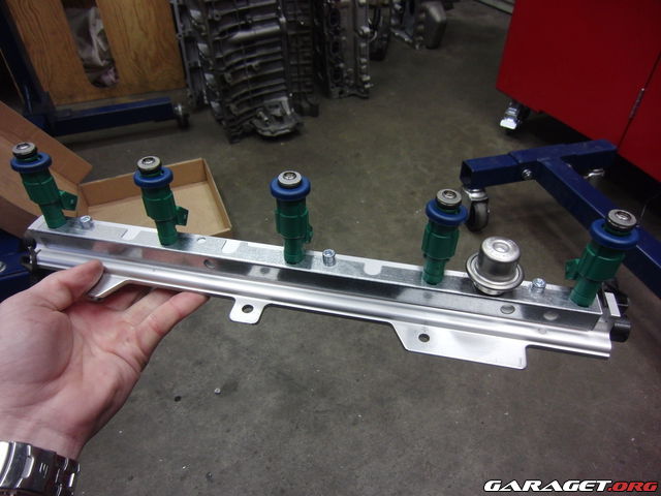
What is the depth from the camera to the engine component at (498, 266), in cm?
28.0
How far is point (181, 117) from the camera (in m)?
1.379
